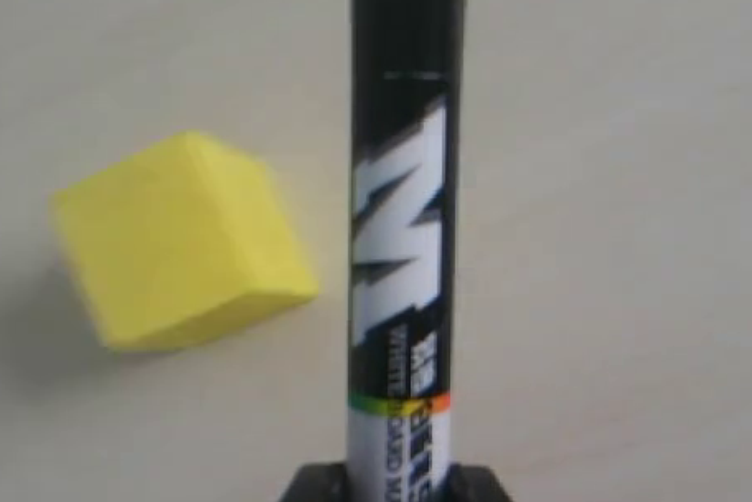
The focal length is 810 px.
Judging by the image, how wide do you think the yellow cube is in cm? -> 8.1 cm
